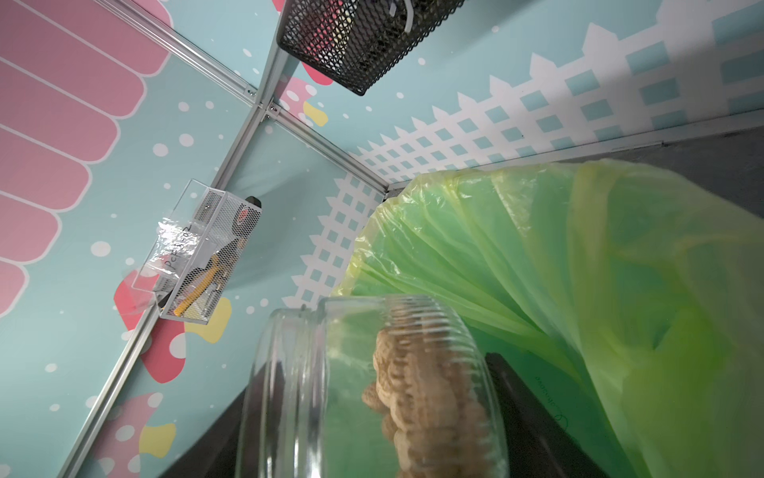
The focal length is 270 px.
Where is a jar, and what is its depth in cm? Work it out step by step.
Location: (327, 367)
Endpoints: (248, 386), (492, 386)
Size in pixels = 492 - 248 = 244 px
Actual size ~ 6.7 cm
Depth = focal length * actual size / size in pixels = 270 * 6.7 / 244 = 7.4 cm
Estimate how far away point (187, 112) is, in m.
0.638
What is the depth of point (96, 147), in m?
0.559
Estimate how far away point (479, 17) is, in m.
0.331
